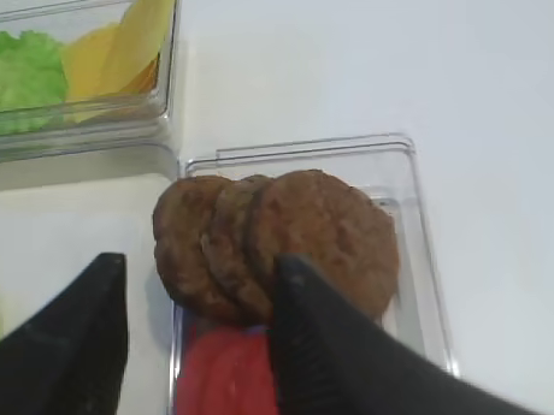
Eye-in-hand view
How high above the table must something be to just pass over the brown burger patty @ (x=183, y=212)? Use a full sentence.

Measured up from the table, the highest point of the brown burger patty @ (x=183, y=212) is at 7.0 cm.

